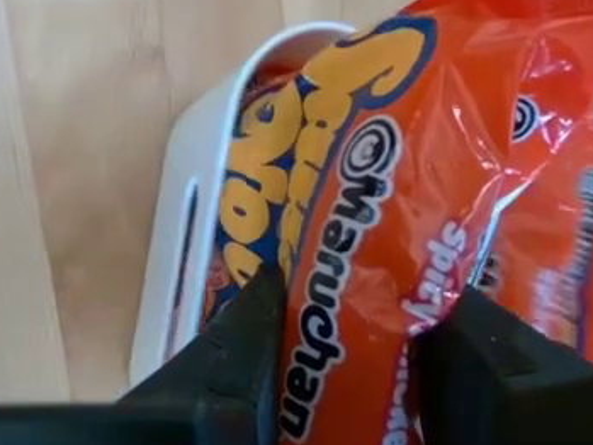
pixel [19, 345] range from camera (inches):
6.8
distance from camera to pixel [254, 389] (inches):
2.5
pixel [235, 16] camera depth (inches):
7.5
